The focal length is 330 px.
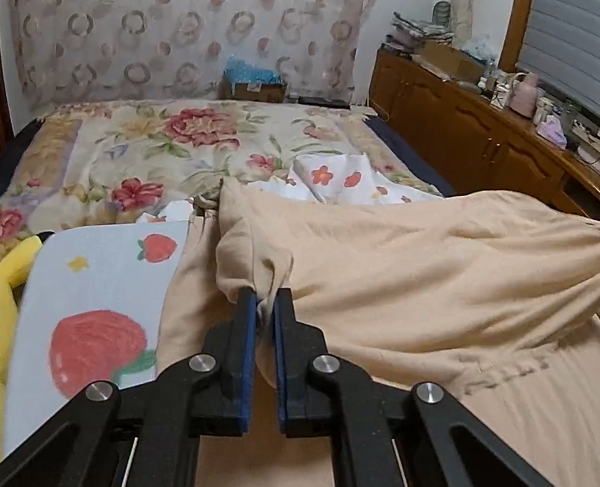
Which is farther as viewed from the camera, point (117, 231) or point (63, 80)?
point (63, 80)

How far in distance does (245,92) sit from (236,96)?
0.06 metres

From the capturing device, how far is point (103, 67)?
1.42 meters

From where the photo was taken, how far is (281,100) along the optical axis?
5.625 feet

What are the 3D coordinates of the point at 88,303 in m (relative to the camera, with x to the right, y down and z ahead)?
(-0.153, 0.047, 0.208)

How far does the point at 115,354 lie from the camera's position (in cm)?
18.8

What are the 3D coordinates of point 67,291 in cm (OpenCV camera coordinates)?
(-17.6, 4.0, 21.0)

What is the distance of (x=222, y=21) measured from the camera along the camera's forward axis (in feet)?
4.95

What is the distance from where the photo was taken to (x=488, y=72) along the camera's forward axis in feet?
4.83

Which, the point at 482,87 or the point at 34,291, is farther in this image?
the point at 482,87

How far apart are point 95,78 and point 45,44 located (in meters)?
0.39

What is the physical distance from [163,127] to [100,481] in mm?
1108

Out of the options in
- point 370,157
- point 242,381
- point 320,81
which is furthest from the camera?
point 320,81

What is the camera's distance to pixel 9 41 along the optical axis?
1046 mm

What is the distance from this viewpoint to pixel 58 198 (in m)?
0.59

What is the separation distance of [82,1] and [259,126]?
128.5 cm

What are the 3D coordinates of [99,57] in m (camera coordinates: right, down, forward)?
(-1.072, -1.008, 1.376)

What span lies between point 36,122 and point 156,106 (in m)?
0.47

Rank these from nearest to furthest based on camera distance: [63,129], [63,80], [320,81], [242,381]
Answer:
[242,381] < [63,129] < [63,80] < [320,81]

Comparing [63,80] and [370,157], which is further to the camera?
[63,80]

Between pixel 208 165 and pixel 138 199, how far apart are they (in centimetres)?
23.3

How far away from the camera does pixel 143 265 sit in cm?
24.7

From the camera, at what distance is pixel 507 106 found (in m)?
1.37
